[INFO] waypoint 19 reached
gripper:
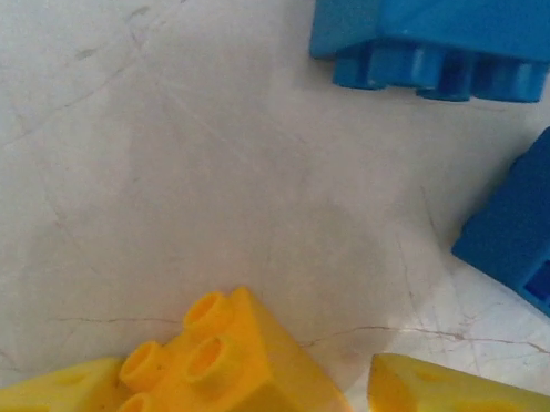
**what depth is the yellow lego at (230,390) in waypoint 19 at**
roughly 0.067 meters

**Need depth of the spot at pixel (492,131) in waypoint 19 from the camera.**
roughly 0.092 meters

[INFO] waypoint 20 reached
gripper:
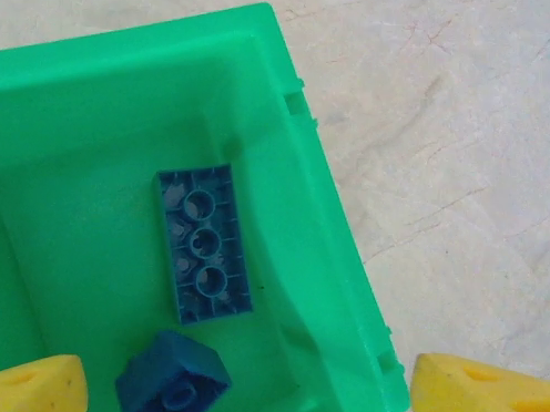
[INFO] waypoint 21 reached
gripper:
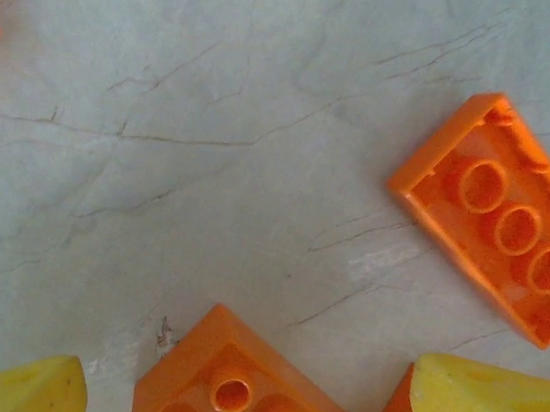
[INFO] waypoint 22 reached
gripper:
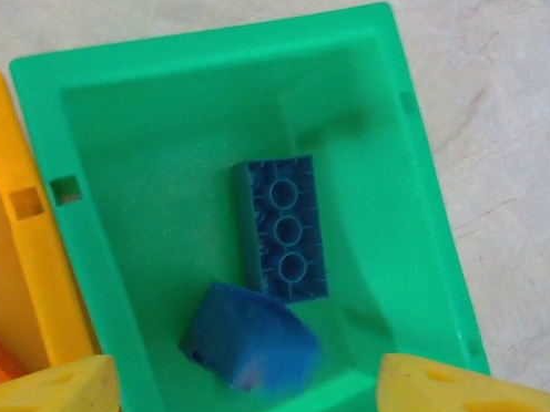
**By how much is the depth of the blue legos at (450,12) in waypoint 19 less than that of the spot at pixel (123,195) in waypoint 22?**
0.130 meters

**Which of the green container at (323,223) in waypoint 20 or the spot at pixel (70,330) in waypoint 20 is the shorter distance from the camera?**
the green container at (323,223) in waypoint 20

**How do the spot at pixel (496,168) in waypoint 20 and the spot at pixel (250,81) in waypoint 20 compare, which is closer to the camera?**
the spot at pixel (250,81) in waypoint 20

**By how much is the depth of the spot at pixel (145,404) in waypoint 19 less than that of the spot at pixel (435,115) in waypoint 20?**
0.189 meters

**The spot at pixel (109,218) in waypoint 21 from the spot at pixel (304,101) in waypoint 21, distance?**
roughly 0.054 meters

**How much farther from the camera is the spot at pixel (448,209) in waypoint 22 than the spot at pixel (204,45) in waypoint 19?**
0.179 meters

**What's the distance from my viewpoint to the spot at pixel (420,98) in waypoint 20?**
roughly 0.257 meters

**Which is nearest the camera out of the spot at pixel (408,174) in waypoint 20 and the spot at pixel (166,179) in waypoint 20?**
the spot at pixel (166,179) in waypoint 20

